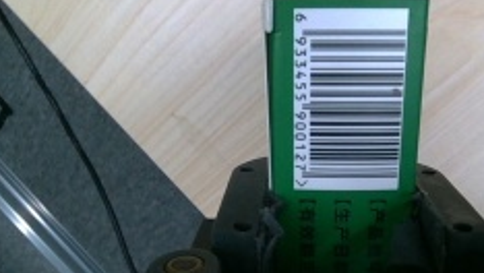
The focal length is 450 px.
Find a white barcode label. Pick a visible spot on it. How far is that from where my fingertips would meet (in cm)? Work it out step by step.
Where the fingertips would meet: pixel (336, 199), depth ≈ 11.2 cm
White barcode label: pixel (348, 40), depth ≈ 8.2 cm
Forward = object depth - fingertip depth = 8.2 - 11.2 = -3.0 cm
Right of the fingertips ≈ -0.1 cm
Down from the fingertips ≈ -3.1 cm
Total distance = sqrt(forward^2 + right^2 + down^2) = sqrt((-3.0)^2 + (-0.1)^2 + (-3.1)^2) = 4.3 cm
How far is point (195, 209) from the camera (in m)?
0.984
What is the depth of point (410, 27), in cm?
8.2
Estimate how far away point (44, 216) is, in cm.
105.9
